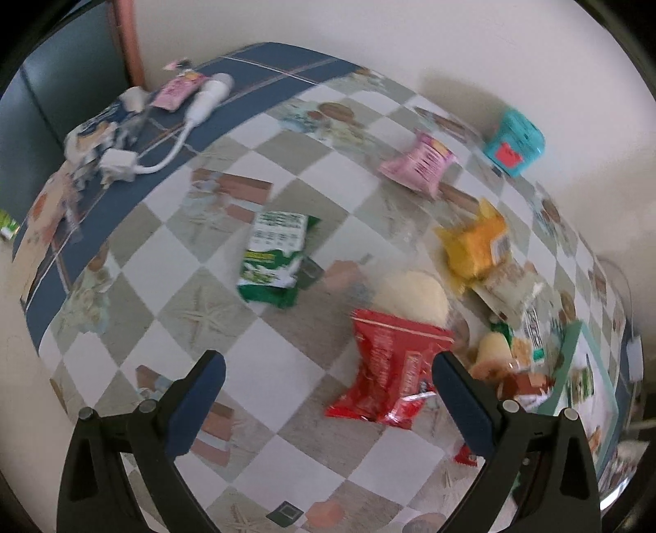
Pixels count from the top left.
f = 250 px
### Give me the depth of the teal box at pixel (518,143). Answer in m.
~0.24 m.

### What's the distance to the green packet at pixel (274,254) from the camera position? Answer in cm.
~18 cm.

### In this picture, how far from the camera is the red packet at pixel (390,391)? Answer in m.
~0.14 m.

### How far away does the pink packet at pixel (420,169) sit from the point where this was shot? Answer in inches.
~9 in.

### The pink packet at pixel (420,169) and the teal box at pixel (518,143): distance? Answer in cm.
~21 cm.

